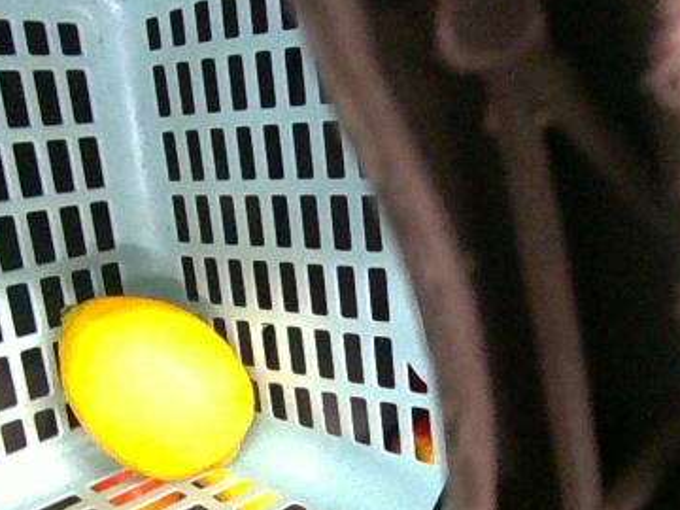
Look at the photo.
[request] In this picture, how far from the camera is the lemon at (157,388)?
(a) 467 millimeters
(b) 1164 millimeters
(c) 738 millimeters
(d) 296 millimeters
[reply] d
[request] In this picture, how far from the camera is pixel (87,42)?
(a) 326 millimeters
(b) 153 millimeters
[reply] a
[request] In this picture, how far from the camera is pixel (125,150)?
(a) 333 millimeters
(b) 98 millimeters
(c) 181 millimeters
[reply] a
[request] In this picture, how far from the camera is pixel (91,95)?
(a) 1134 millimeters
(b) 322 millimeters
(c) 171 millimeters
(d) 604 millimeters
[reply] b
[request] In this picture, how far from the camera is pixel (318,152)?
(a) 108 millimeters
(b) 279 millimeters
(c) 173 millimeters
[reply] b
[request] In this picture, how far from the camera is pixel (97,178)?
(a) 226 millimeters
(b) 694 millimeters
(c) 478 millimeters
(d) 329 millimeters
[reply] d
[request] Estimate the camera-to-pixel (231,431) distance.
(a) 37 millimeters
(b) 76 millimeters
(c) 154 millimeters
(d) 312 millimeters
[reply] d
